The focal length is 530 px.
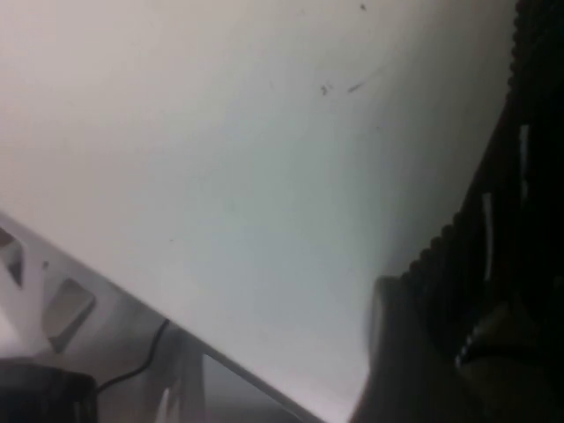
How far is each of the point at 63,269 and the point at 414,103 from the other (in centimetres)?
33.3

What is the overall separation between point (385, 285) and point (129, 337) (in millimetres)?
382

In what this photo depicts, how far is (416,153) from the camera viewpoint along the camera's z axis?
20.7 cm

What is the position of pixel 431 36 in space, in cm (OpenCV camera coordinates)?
(5.7, -6.6, 19.4)

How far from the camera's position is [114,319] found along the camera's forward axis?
0.460 m

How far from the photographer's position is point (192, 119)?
0.727ft

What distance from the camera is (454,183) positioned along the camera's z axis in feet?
0.679

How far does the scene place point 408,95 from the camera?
20.2 cm

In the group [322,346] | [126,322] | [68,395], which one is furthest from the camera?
[126,322]

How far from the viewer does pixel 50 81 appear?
0.229 m

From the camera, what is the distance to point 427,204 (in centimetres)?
21.1

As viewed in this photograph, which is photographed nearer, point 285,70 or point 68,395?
point 285,70

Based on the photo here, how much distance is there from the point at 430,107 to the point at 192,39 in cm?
9.7

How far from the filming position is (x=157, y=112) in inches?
8.81

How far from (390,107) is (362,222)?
47mm

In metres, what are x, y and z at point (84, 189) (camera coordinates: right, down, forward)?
(-0.086, -0.012, 0.241)

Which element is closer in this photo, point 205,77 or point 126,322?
point 205,77

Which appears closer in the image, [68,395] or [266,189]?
[266,189]

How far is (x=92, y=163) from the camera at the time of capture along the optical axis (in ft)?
0.775

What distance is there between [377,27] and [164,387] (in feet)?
1.077

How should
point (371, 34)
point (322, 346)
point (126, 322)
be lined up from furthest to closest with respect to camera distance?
point (126, 322)
point (322, 346)
point (371, 34)

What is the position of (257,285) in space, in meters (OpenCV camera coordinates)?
(-0.007, 0.030, 0.236)

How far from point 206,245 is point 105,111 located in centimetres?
7.2
